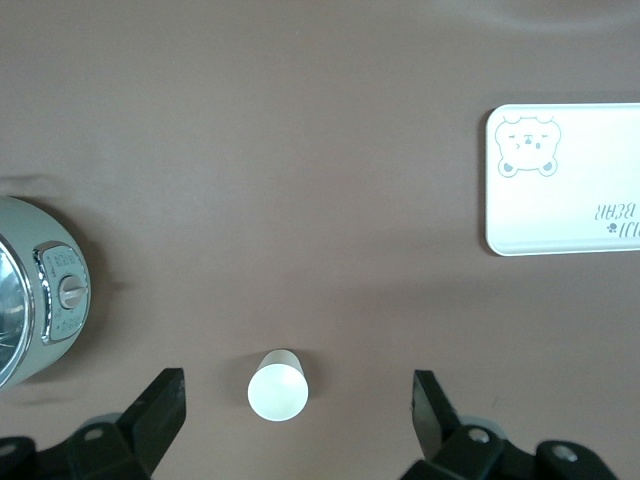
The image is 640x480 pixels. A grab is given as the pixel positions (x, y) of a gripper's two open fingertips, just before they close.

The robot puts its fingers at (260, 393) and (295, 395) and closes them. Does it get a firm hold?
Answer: No

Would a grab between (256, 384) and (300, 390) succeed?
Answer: No

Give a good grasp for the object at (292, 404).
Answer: [[245, 380], [312, 385]]

